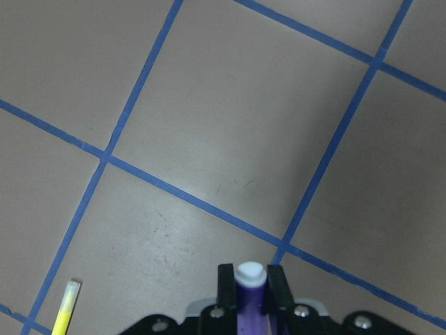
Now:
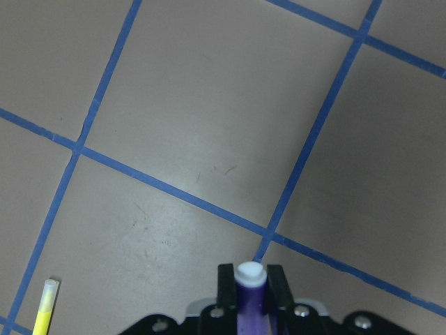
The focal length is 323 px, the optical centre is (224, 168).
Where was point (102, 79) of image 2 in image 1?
[132, 93]
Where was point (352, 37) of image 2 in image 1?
[369, 63]
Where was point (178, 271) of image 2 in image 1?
[195, 278]
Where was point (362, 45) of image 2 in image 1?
[378, 71]
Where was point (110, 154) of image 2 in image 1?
[136, 164]
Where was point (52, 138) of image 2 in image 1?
[81, 146]
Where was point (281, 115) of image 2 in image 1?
[299, 133]
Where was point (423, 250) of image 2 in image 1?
[430, 267]
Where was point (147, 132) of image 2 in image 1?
[172, 145]
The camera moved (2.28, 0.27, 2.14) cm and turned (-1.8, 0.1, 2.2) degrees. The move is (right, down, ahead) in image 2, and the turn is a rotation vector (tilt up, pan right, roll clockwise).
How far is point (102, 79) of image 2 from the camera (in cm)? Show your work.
Same point in image 1: (132, 93)
Lens distortion: small
With the camera's turn undone = (132, 93) rotated by (1.8, -0.1, -2.2) degrees = (128, 86)
Shift in x = 128 − 102 = 26 px
Pixels from centre = 128 − 224 = -96 px
Depth = (focal length × move right − pixels from centre × move ahead) ÷ shift = (323 × 2.28 − (-96) × 2.14) ÷ 26 = (736.44 − (-205.44)) ÷ 26 = 941.88 ÷ 26 = 36.2 cm
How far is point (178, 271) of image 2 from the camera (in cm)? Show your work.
Same point in image 1: (195, 278)
Lens distortion: small
With the camera's turn undone = (195, 278) rotated by (1.8, -0.1, -2.2) degrees = (199, 268)
Shift in x = 199 − 178 = 21 px
Pixels from centre = 199 − 224 = -25 px
Depth = (focal length × move right − pixels from centre × move ahead) ÷ shift = (323 × 2.28 − (-25) × 2.14) ÷ 21 = (736.44 − (-53.5)) ÷ 21 = 789.94 ÷ 21 = 37.6 cm
